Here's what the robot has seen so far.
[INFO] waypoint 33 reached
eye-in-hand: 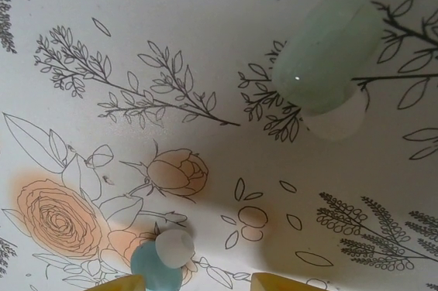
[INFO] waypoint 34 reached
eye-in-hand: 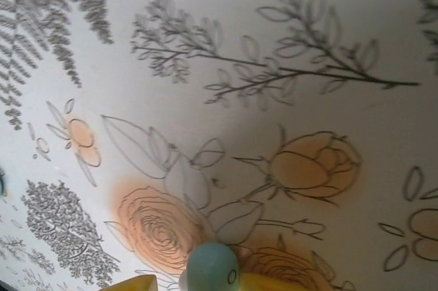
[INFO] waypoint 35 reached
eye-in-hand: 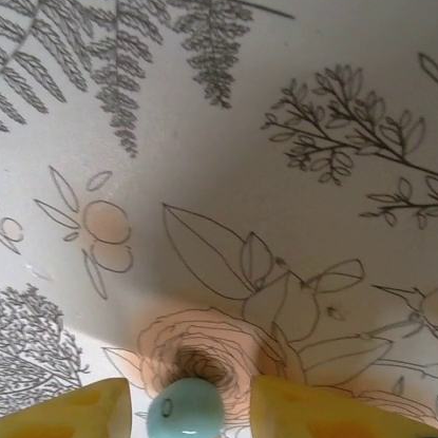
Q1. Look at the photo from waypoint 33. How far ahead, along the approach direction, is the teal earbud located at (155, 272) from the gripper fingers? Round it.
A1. About 1cm

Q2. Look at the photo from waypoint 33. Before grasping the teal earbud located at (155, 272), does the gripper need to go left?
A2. Yes

